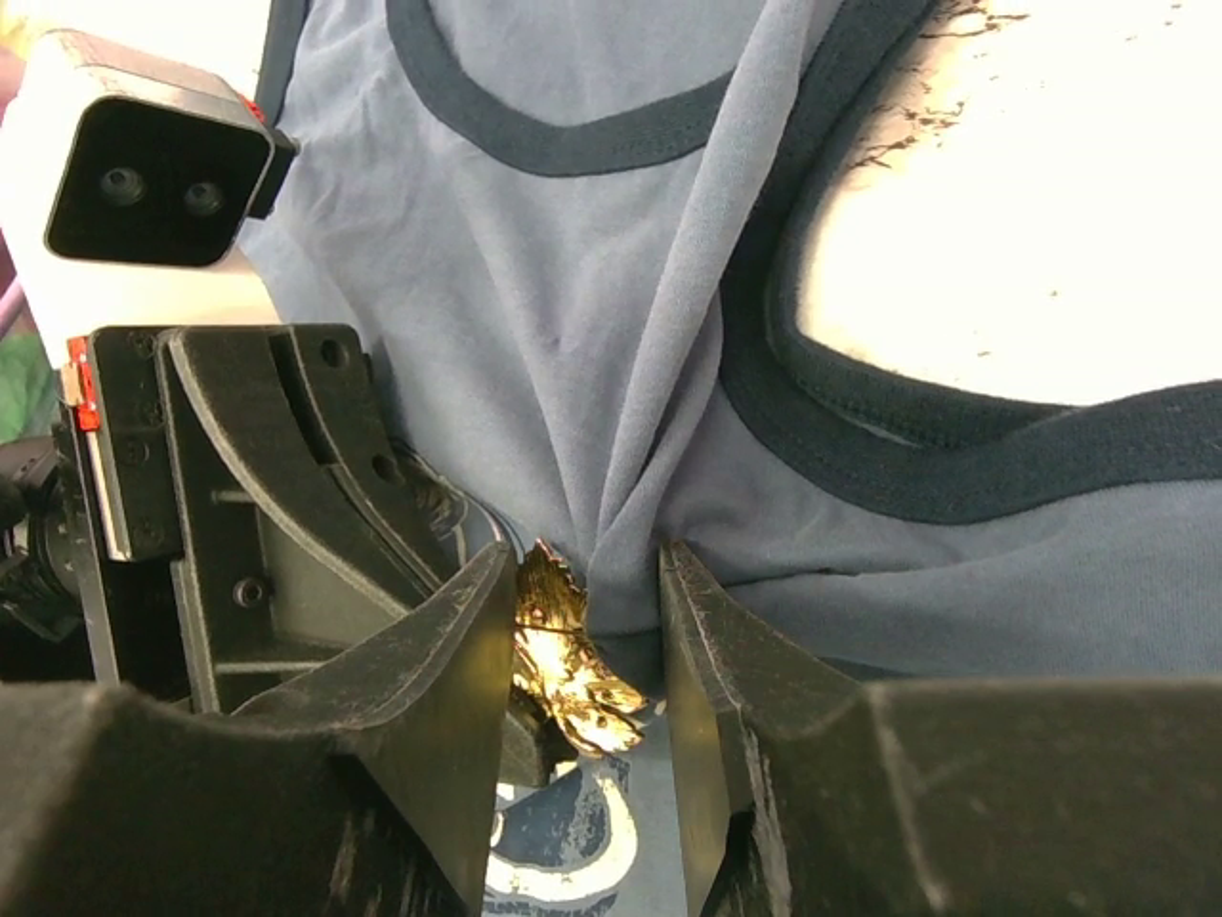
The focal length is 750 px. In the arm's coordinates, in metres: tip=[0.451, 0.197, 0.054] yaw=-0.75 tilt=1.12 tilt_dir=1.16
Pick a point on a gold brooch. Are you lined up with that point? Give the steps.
Gold brooch: pixel (562, 673)
Spot straight below the gripper: (602, 561)
Error right in the image: about -0.007 m
Error up in the image: about -0.022 m
Image right, in the arm's axes = (cos(yaw), sin(yaw)) = (cos(-0.75), sin(-0.75)) = (0.732, -0.682)
Image up, in the arm's axes = (-sin(yaw), cos(yaw)) = (0.682, 0.732)
Move = error right * image right + error up * image up = -0.007 * (0.732, -0.682) + (-0.022) * (0.682, 0.732) = (-0.020, -0.011) m
New position = tip + move = (0.451, 0.197) + (-0.020, -0.011) = (0.431, 0.186) m
Distance to move = sqrt((-0.020)^2 + (-0.011)^2) = 0.023 m
Lined up (within 0.02 m)? 0.023 >= 0.02, so no
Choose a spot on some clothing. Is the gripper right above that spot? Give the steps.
Clothing: pixel (548, 199)
Spot straight below the gripper: (602, 561)
Error right in the image: about -0.031 m
Error up in the image: about 0.096 m
Image right, in the arm's axes = (cos(yaw), sin(yaw)) = (cos(-0.75), sin(-0.75)) = (0.732, -0.682)
Image up, in the arm's axes = (-sin(yaw), cos(yaw)) = (0.682, 0.732)
Move = error right * image right + error up * image up = -0.031 * (0.732, -0.682) + 0.096 * (0.682, 0.732) = (0.043, 0.091) m
New position = tip + move = (0.451, 0.197) + (0.043, 0.091) = (0.494, 0.288) m
Distance to move = sqrt(0.043^2 + 0.091^2) = 0.101 m
Lined up (within 0.02 m)? 0.101 >= 0.02, so no
